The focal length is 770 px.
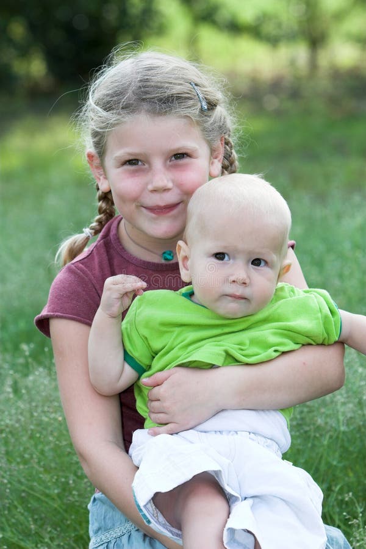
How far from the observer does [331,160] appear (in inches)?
326

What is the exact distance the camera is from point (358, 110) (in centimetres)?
998

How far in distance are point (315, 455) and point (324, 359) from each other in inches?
32.7

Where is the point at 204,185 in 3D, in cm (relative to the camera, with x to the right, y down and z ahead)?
(6, -25, 216)

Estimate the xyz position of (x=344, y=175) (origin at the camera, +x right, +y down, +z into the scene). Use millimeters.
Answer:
(1609, -979, 7695)

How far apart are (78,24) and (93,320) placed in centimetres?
1069

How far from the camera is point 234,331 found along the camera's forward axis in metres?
2.09

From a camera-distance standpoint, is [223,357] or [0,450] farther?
[0,450]

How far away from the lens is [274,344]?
2.10m

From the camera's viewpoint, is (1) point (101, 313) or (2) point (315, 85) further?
(2) point (315, 85)

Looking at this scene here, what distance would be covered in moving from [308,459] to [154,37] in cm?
1010

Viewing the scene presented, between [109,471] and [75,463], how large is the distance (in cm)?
78

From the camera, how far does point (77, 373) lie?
229 centimetres

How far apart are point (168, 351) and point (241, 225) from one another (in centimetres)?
40

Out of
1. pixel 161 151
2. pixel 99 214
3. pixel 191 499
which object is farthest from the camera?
pixel 99 214

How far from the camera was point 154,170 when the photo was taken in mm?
2271

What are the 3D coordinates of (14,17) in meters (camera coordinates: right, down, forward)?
(-2.59, -3.94, 11.88)

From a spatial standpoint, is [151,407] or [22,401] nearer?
[151,407]

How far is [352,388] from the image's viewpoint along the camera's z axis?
302 cm

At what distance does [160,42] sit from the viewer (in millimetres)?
12047

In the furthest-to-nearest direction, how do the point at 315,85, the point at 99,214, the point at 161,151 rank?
the point at 315,85, the point at 99,214, the point at 161,151

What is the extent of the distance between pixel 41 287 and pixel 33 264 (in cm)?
54

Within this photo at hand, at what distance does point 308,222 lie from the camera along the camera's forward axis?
18.4ft
